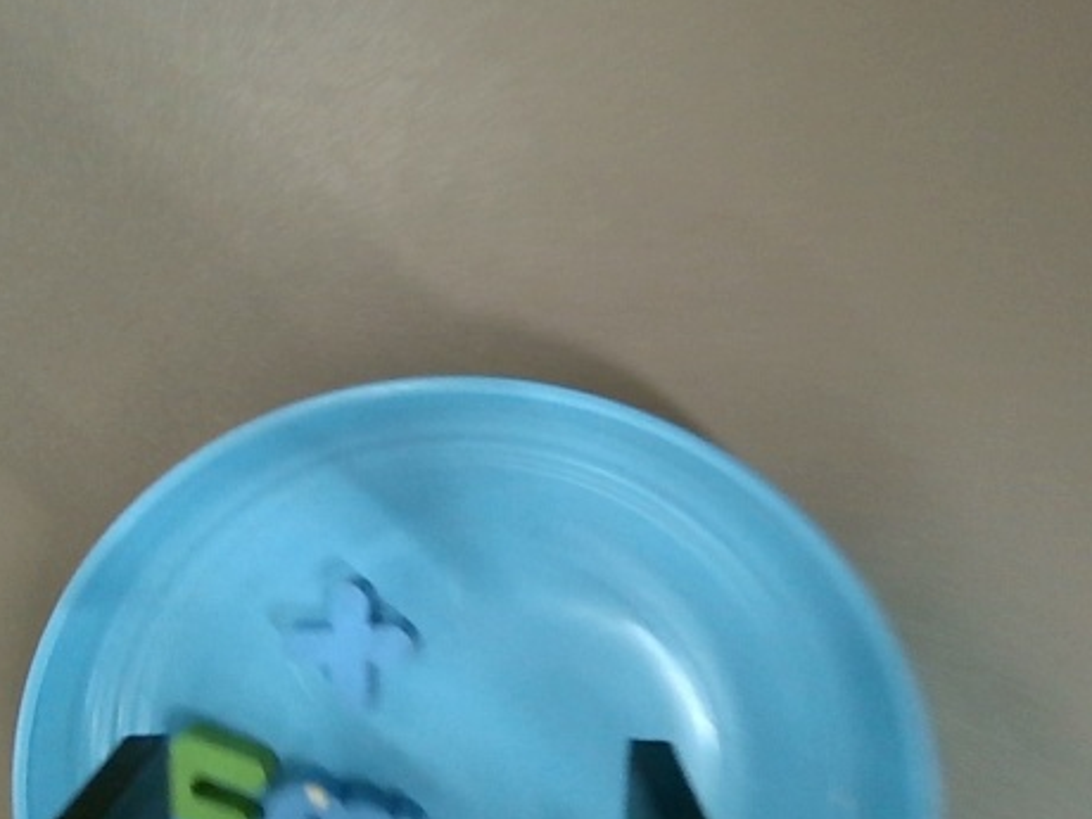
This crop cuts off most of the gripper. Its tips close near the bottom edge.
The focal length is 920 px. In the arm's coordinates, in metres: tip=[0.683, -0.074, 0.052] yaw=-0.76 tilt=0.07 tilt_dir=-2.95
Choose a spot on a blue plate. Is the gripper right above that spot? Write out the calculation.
Blue plate: pixel (597, 587)
Spot straight below the gripper: (419, 689)
Error right in the image ≈ 0.042 m
Error up in the image ≈ 0.024 m
Image right, in the arm's axes = (cos(yaw), sin(yaw)) = (cos(-0.76), sin(-0.76)) = (0.725, -0.689)
Image up, in the arm's axes = (-sin(yaw), cos(yaw)) = (0.689, 0.725)
Move = error right · image right + error up · image up = 0.042 · (0.725, -0.689) + 0.024 · (0.689, 0.725) = (0.047, -0.012) m
Goal = tip + move = (0.683, -0.074) + (0.047, -0.012) = (0.730, -0.086) m
Distance to move = √(0.047² + (-0.012)²) = 0.049 m
Lined up (within 0.02 m)? 0.049 ≥ 0.02, so no
